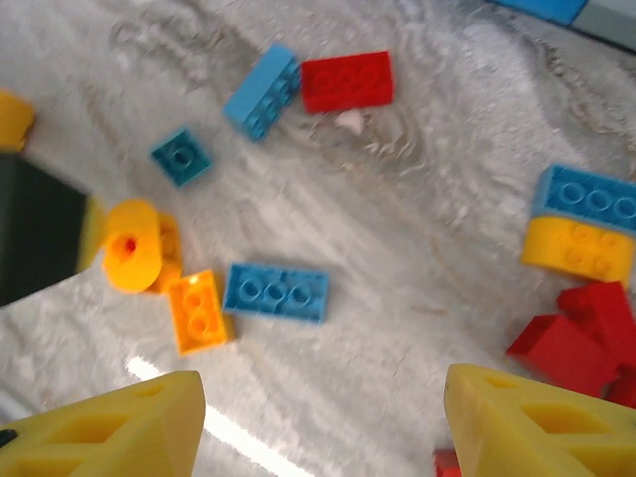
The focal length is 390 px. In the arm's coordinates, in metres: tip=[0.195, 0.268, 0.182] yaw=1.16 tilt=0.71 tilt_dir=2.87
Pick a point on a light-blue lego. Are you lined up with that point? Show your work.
Light-blue lego: pixel (601, 201)
Spot straight below the gripper: (354, 359)
Offset right in the picture ≈ 0.157 m
Offset up in the picture ≈ 0.092 m
Picture right, in the arm's axes = (cos(yaw), sin(yaw)) = (cos(1.16), sin(1.16)) = (0.399, 0.917)
Picture up, in the arm's axes = (-sin(yaw), cos(yaw)) = (-0.917, 0.399)
Move = offset right × picture right + offset up × picture up = 0.157 × (0.399, 0.917) + 0.092 × (-0.917, 0.399) = (-0.022, 0.181) m
Goal = tip + move = (0.195, 0.268) + (-0.022, 0.181) = (0.173, 0.449) m
Length of the move = √((-0.022)² + 0.181²) = 0.182 m
Lined up (within 0.02 m)? 0.182 ≥ 0.02, so no
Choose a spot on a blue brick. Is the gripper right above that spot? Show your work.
Blue brick: pixel (268, 89)
Spot straight below the gripper: (354, 359)
Offset right in the picture ≈ -0.050 m
Offset up in the picture ≈ 0.180 m
Picture right, in the arm's axes = (cos(yaw), sin(yaw)) = (cos(1.16), sin(1.16)) = (0.399, 0.917)
Picture up, in the arm's axes = (-sin(yaw), cos(yaw)) = (-0.917, 0.399)
Move = offset right × picture right + offset up × picture up = -0.050 × (0.399, 0.917) + 0.180 × (-0.917, 0.399) = (-0.185, 0.026) m
Goal = tip + move = (0.195, 0.268) + (-0.185, 0.026) = (0.010, 0.294) m
Length of the move = √((-0.185)² + 0.026²) = 0.187 m
Lined up (within 0.02 m)? 0.187 ≥ 0.02, so no
